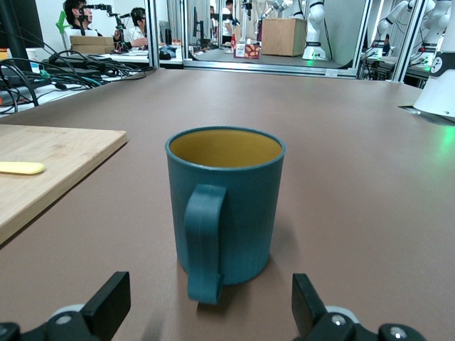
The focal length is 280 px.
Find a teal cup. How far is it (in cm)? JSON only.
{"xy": [225, 168], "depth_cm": 14.7}
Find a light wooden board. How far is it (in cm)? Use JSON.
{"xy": [70, 152], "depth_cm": 36.1}
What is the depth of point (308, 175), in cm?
36.2
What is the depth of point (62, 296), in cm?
18.3
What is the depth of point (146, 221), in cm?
26.1
